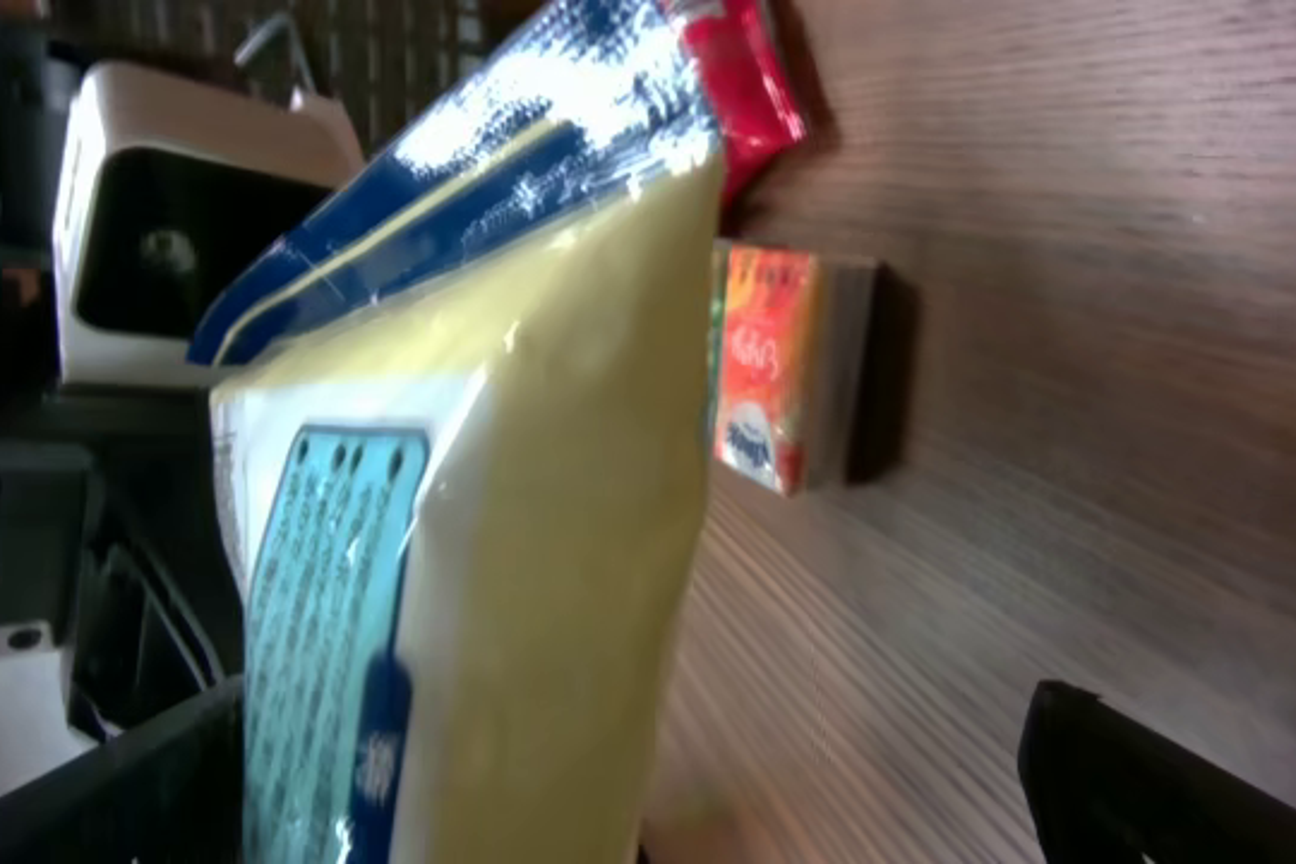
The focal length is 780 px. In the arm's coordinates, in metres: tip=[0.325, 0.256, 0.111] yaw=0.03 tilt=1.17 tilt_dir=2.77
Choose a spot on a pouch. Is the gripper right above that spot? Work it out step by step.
Pouch: pixel (514, 481)
Spot straight below the gripper: (1243, 602)
Error right in the picture ~ 0.022 m, after correcting for the viewing angle (in raw pixels, the point is left of the landing spot)
Error up in the picture ~ 0.032 m
Picture right, in the arm's axes = (cos(yaw), sin(yaw)) = (cos(0.03), sin(0.03)) = (1.000, 0.030)
Picture up, in the arm's axes = (-sin(yaw), cos(yaw)) = (-0.030, 1.000)
Move = error right * picture right + error up * picture up = 0.022 * (1.000, 0.030) + 0.032 * (-0.030, 1.000) = (0.021, 0.033) m
Goal = tip + move = (0.325, 0.256) + (0.021, 0.033) = (0.346, 0.289) m
Length of the move = sqrt(0.021**2 + 0.033**2) = 0.039 m
Lined up (within 0.02 m)? 0.039 >= 0.02, so no
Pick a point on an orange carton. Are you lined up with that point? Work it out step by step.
Orange carton: pixel (774, 373)
Spot straight below the gripper: (1243, 602)
Error right in the picture ~ -0.118 m
Error up in the picture ~ 0.044 m
Picture right, in the arm's axes = (cos(yaw), sin(yaw)) = (cos(0.03), sin(0.03)) = (1.000, 0.030)
Picture up, in the arm's axes = (-sin(yaw), cos(yaw)) = (-0.030, 1.000)
Move = error right * picture right + error up * picture up = -0.118 * (1.000, 0.030) + 0.044 * (-0.030, 1.000) = (-0.119, 0.040) m
Goal = tip + move = (0.325, 0.256) + (-0.119, 0.040) = (0.206, 0.296) m
Length of the move = sqrt((-0.119)**2 + 0.040**2) = 0.126 m
Lined up (within 0.02 m)? 0.126 >= 0.02, so no
